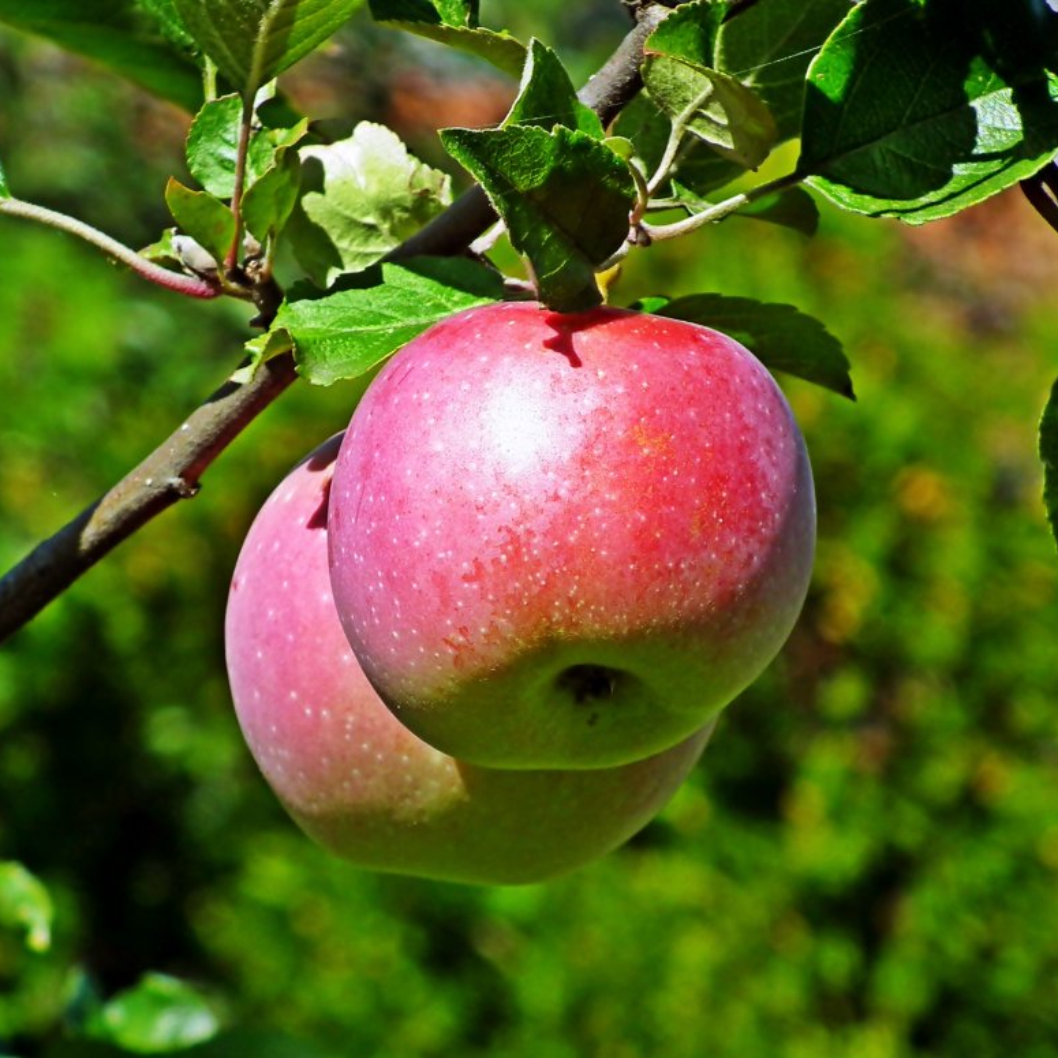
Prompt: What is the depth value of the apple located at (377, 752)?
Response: About 41.8 cm from the camera.

